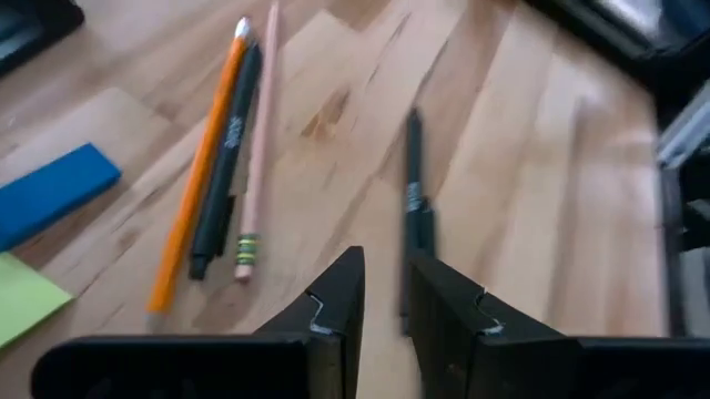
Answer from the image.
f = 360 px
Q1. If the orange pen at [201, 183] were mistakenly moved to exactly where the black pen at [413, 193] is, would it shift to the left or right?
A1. Right

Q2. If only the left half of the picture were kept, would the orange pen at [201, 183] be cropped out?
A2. No

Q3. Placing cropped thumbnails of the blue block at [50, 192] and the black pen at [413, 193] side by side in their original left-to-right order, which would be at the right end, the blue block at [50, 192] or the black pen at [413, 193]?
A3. The black pen

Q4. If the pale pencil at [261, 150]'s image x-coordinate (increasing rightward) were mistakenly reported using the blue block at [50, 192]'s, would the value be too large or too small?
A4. Too small

